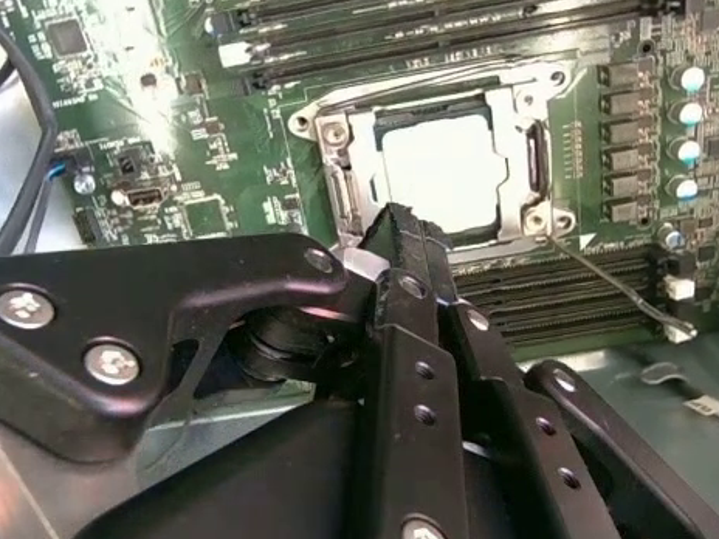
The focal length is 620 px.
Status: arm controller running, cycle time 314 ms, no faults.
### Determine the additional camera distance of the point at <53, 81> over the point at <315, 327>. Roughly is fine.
approximately 11 cm

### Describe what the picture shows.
A black mechanical gripper reaches over a green computer motherboard with a shiny processor sitting in a metal frame.

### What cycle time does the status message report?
The reported cycle time is 314 ms.

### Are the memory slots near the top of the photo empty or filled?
Empty

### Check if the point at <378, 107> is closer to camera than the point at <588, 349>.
yes

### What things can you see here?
Black gripper, green circuit board, processor, memory slots, cables

